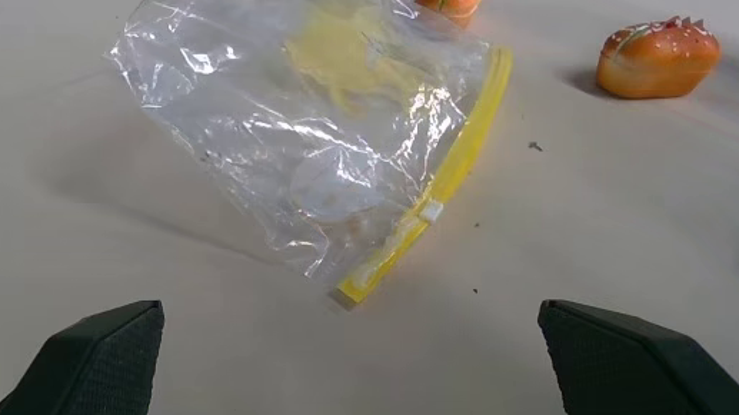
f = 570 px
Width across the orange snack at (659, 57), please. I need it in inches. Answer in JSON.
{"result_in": 1.6}
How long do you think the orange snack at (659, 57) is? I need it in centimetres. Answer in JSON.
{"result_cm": 6.7}
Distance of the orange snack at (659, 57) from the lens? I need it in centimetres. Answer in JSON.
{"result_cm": 31.7}
